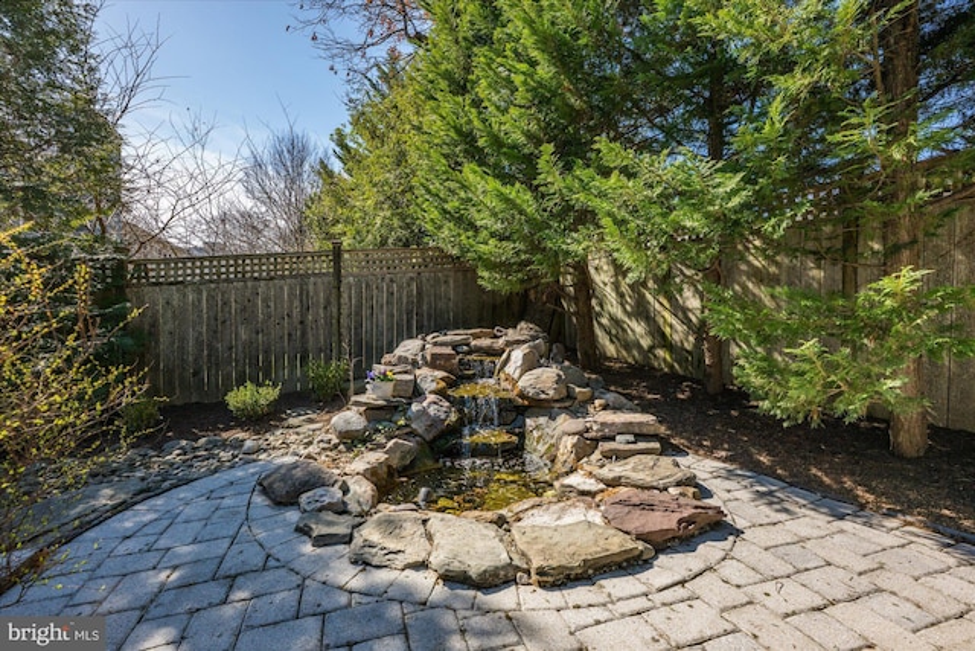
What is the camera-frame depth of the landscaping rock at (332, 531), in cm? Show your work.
Opposite edges: (295, 525), (359, 524)
True size across the line of sight: about 35.2 cm
Size in pixels = sqrt((359 - 295)^2 + (525 - 524)^2) = 64 px
Focal length: about 500 px
Distance = focal length * true size / size in pixels = 500 * 35.2 / 64 = 275.0 cm
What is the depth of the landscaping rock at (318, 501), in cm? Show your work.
Opposite edges: (297, 500), (344, 500)
True size across the line of sight: about 28.0 cm
Size in pixels = 344 - 297 = 47 px
Distance = focal length * true size / size in pixels = 500 * 28.0 / 47 = 297.9 cm
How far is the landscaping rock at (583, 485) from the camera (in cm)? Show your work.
Opposite edges: (556, 480), (606, 489)
True size across the line of sight: about 34.0 cm
Size in pixels = sqrt((606 - 556)^2 + (489 - 480)^2) = 51 px
Distance = focal length * true size / size in pixels = 500 * 34.0 / 51 = 333.3 cm
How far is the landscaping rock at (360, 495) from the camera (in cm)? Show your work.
Opposite edges: (361, 475), (361, 516)
True size across the line of sight: about 25.7 cm
Size in pixels = 516 - 475 = 41 px
Distance = focal length * true size / size in pixels = 500 * 25.7 / 41 = 313.4 cm
